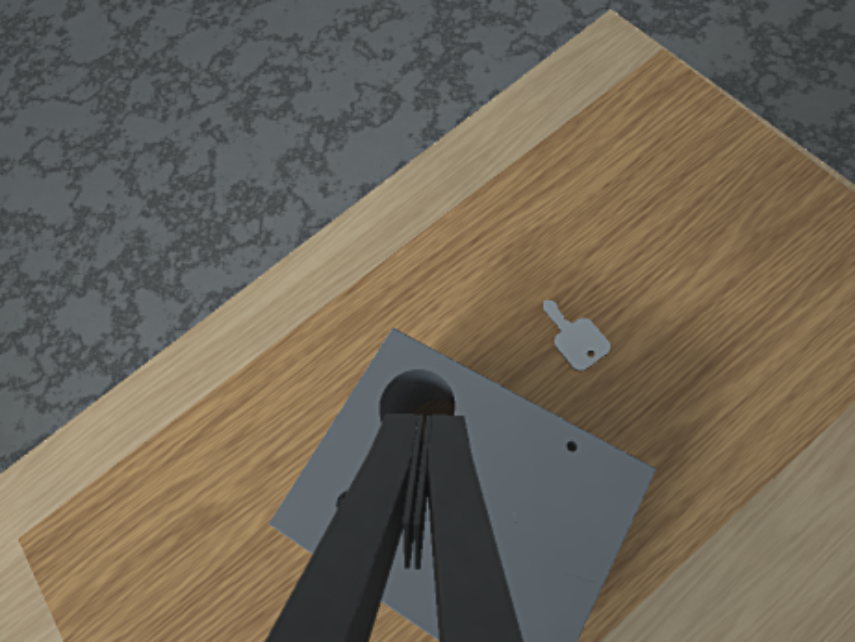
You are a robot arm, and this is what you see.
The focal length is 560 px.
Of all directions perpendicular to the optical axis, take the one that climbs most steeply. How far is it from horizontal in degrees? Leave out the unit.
22
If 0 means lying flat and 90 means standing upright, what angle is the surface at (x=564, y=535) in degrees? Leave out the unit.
0
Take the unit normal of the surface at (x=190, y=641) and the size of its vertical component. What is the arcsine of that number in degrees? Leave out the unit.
90
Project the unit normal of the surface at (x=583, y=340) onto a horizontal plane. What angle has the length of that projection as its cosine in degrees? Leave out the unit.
89
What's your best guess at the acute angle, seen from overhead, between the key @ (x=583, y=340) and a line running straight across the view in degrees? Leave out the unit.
56
